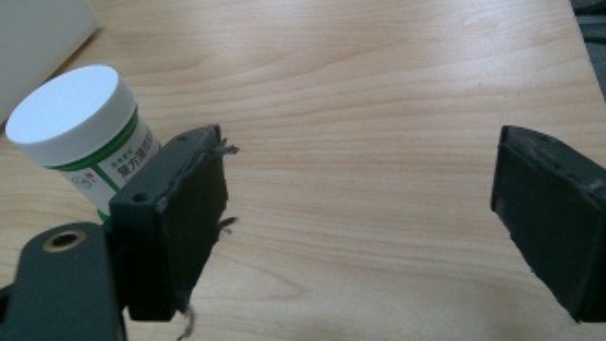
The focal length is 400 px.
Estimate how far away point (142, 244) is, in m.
0.067
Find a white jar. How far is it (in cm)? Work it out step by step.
Position in the image: (76, 128)
Endpoints: (57, 168), (124, 85)
Apparent size = sqrt((124 - 57)^2 + (168 - 85)^2) = 107 px
Real size: about 3.4 cm
Depth = focal length * real size / apparent size = 400 * 3.4 / 107 = 12.7 cm
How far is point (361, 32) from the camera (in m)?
0.224
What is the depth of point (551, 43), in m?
0.184
